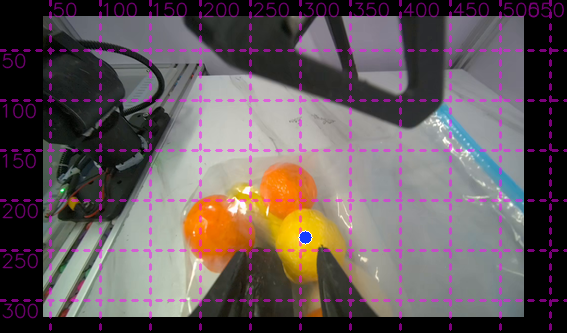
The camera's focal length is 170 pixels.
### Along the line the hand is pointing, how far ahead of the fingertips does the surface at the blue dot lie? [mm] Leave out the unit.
25

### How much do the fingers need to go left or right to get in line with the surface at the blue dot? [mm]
20 to the right

